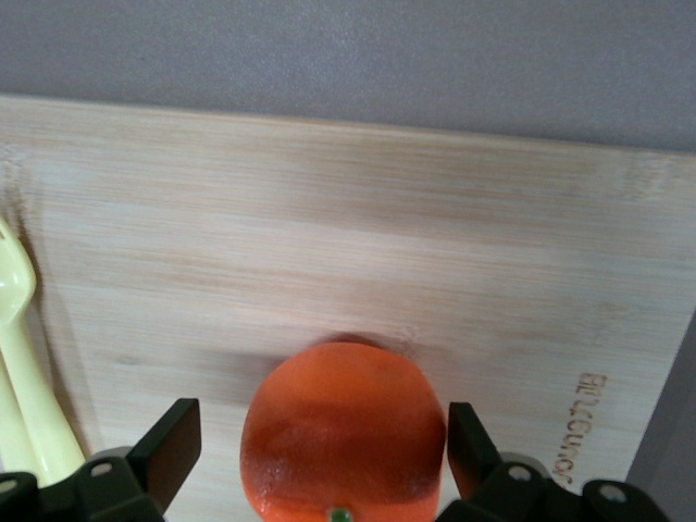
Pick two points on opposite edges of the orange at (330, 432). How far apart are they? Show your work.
Physical size ~ 6.7 cm
Opposite edges: (244, 432), (445, 432)
Size in the image = 445 - 244 = 201 px
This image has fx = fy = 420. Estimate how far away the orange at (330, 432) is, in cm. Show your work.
Distance from the camera = focal length * physical size / size in the image = 420 * 6.7 / 201 = 14.0 cm
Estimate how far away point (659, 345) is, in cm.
15.8
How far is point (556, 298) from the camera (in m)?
0.155
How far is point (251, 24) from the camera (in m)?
0.145
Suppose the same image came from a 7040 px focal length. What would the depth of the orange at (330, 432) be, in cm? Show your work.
Distance from the camera = focal length * physical size / size in the image = 7040 * 6.7 / 201 = 234.7 cm
